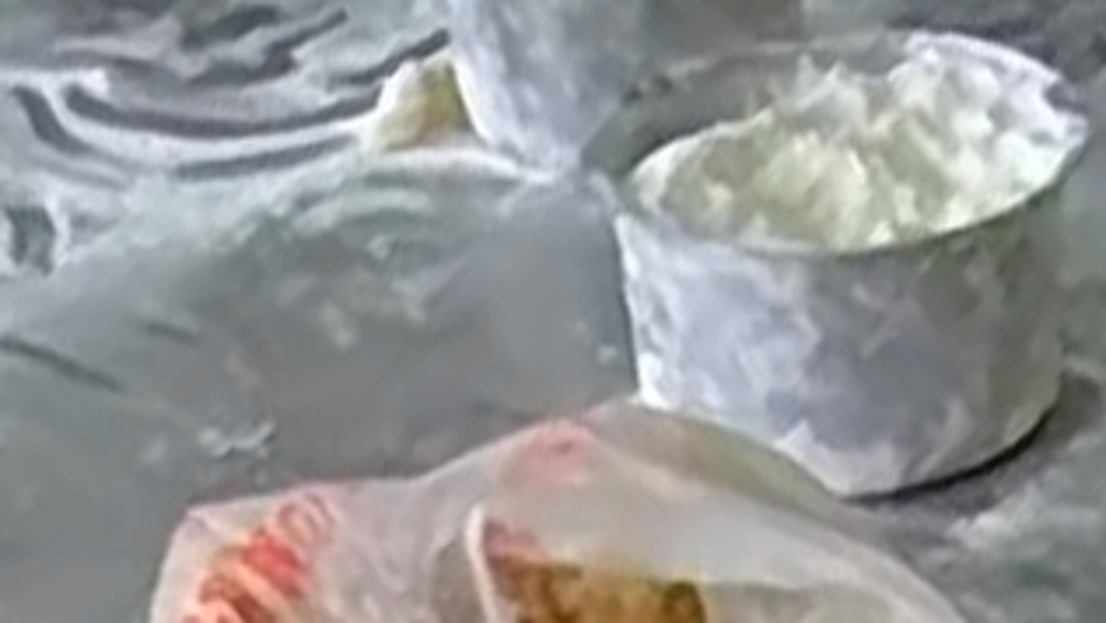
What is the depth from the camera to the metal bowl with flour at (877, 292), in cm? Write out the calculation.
Opposite edges: (611, 149), (1081, 149)
Real span across the view ≈ 15.0 cm
Apparent span = 1081 - 611 = 470 px
Focal length ≈ 2620 px
Depth = focal length · real span / apparent span = 2620 · 15.0 / 470 = 83.6 cm
